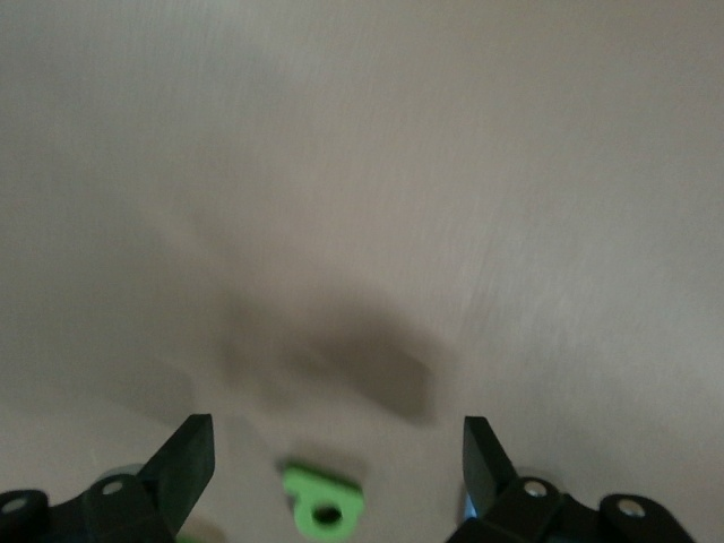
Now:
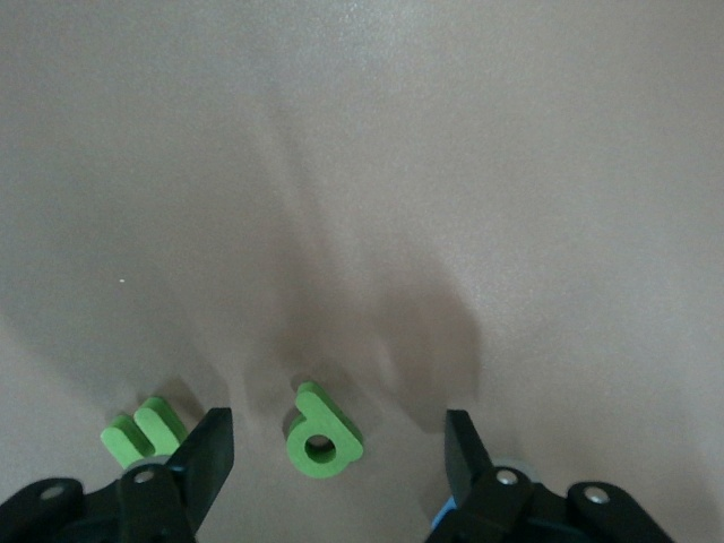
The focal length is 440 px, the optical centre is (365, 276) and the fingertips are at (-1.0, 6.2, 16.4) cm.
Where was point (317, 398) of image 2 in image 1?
[305, 473]
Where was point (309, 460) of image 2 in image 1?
[319, 532]
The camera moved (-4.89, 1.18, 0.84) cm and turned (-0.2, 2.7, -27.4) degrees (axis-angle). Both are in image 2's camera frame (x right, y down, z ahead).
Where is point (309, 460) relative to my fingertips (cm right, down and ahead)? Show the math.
In image 1: (319, 532)
Lens distortion: small
Without the rotation = (319, 532) rotated by (0.2, -2.7, 27.4) degrees = (185, 478)
Parallax in x = 185 − 309 = -124 px
Pixels from centre = 185 − 365 = -180 px
Depth = (focal length × move right − pixels from centre × move ahead) ÷ parallax = (440 × (-4.89) − (-180) × 0.84) ÷ (-124) = (-2151.6 − (-151.2)) ÷ (-124) = -2000.4 ÷ (-124) = 16.1 cm
Right of the camera = (x − centre x) × depth ÷ focal length = (309 − 365) × 16.1 ÷ 440 = -2.0 cm
Down from the camera = (y − centre y) × depth ÷ focal length = (460 − 276) × 16.1 ÷ 440 = 6.7 cm
From the fingertips = (right, down, depth) − fingertips = (-2.0, 6.7, 16.1) − (-1.0, 6.2, 16.4) = (-1.0, 0.5, -0.3) cm
Between the fingers? yes
